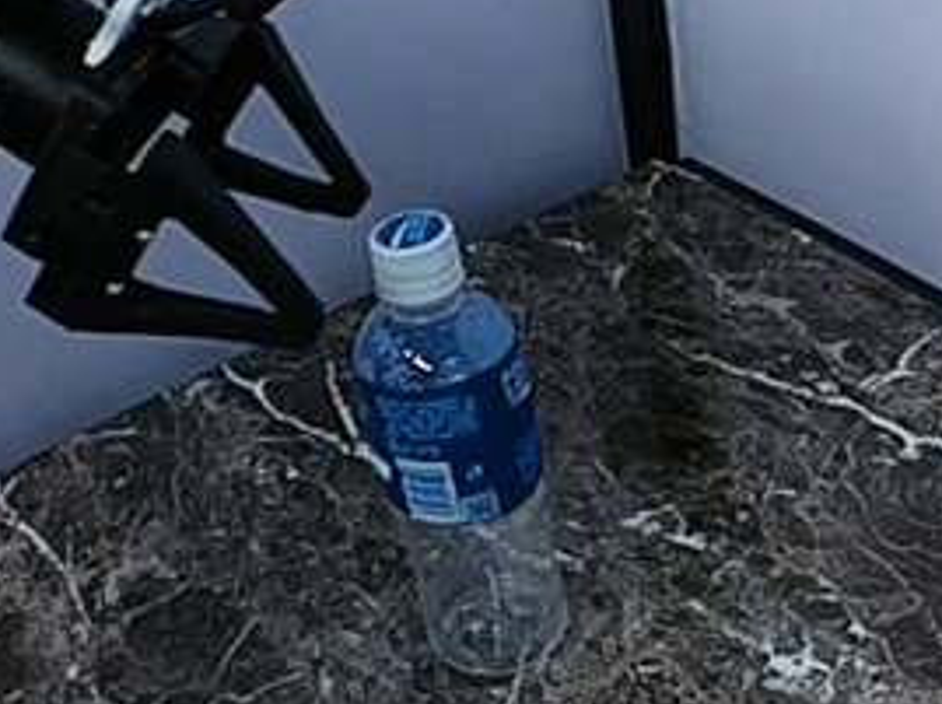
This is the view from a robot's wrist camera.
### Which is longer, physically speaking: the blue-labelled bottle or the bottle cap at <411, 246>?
blue-labelled bottle

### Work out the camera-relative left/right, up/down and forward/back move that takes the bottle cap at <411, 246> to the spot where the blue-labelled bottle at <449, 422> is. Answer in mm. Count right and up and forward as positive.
[+12, -60, +18]

